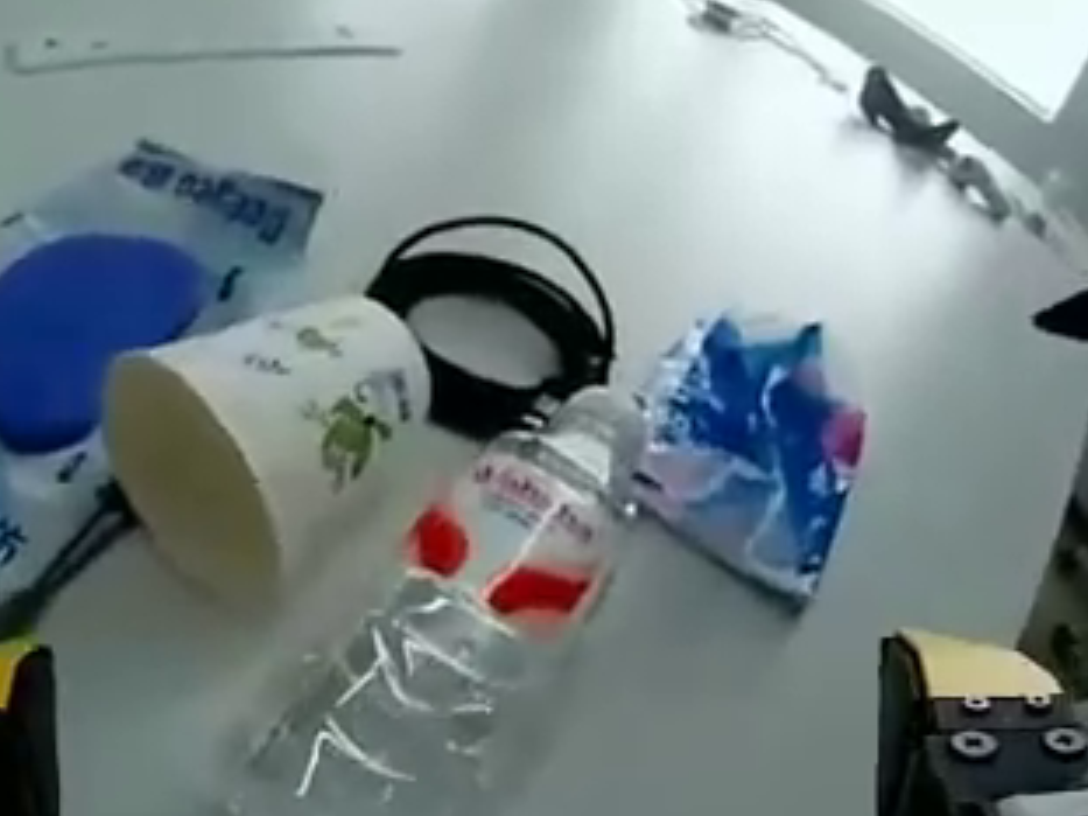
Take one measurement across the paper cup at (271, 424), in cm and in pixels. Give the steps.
Real span: about 6.3 cm
Edges: (244, 328), (309, 557)
Apparent span = sqrt((309 - 244)^2 + (557 - 328)^2) = 238 px
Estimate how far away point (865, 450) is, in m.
0.337
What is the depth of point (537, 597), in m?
0.165
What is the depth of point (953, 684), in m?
0.079
